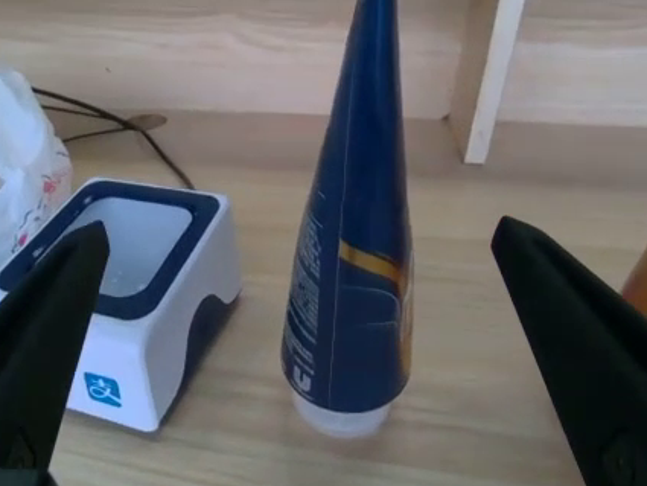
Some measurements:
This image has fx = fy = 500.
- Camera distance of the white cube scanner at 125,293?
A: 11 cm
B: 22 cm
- B: 22 cm
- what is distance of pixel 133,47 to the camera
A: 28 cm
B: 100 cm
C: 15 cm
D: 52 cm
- D: 52 cm
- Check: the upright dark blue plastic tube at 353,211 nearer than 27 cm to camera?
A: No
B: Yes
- B: Yes
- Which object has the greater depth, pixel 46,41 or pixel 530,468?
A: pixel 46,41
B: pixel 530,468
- A: pixel 46,41
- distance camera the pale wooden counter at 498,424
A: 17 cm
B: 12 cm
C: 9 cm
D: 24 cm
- D: 24 cm
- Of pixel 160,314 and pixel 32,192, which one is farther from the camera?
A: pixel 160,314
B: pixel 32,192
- B: pixel 32,192
